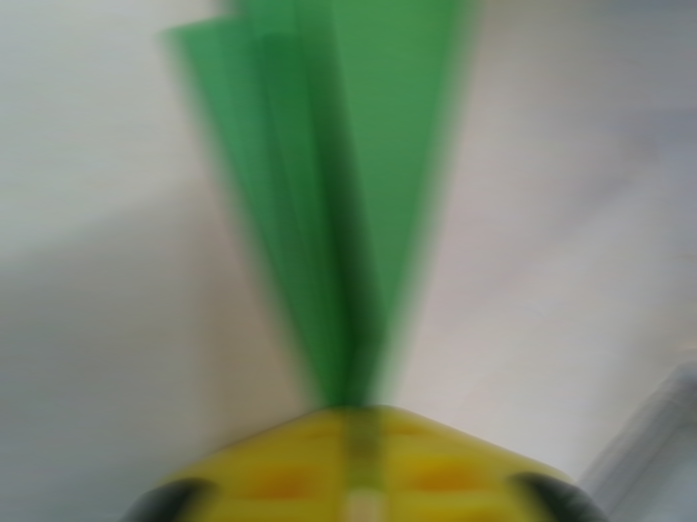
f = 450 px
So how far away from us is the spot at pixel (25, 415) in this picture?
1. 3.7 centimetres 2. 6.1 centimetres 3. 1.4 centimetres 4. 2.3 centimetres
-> 2. 6.1 centimetres
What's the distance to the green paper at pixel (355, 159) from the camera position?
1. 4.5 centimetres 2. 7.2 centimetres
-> 2. 7.2 centimetres
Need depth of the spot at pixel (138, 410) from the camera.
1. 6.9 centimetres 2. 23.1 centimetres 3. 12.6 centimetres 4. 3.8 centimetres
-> 1. 6.9 centimetres
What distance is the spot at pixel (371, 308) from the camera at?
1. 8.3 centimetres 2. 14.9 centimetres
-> 1. 8.3 centimetres
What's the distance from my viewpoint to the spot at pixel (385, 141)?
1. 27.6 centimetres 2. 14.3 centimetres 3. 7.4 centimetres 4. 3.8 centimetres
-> 3. 7.4 centimetres
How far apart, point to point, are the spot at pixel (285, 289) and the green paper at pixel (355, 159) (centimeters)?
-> 2.4 centimetres
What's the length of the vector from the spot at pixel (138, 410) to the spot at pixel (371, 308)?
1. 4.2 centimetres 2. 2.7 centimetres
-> 1. 4.2 centimetres
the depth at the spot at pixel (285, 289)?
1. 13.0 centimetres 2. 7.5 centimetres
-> 2. 7.5 centimetres
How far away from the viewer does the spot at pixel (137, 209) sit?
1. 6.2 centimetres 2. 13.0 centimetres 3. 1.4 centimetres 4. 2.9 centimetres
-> 1. 6.2 centimetres
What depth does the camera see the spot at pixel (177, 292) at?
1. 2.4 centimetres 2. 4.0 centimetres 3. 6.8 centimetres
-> 3. 6.8 centimetres
